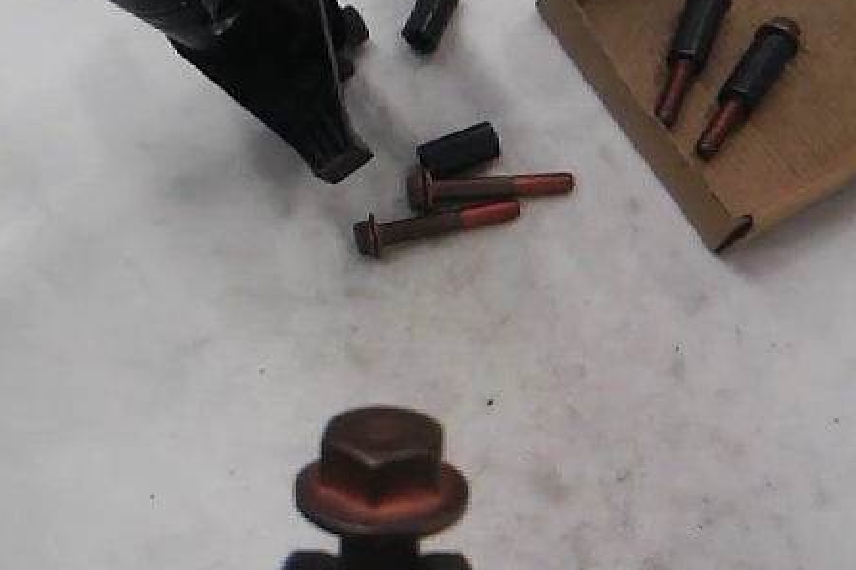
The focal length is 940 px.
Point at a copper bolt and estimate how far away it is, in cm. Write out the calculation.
Location: (428, 194)
Edge pixels: (407, 189), (572, 189)
Size in the image = 572 - 407 = 165 px
Real size ~ 7.4 cm
Distance = focal length * real size / size in the image = 940 * 7.4 / 165 = 42.2 cm
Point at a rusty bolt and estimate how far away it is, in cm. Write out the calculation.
Location: (382, 478)
Edge pixels: (304, 472), (455, 472)
Size in the image = 455 - 304 = 151 px
Real size ~ 1.7 cm
Distance = focal length * real size / size in the image = 940 * 1.7 / 151 = 10.6 cm
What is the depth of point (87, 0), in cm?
45.8
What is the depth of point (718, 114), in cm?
41.6
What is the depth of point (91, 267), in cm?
42.1
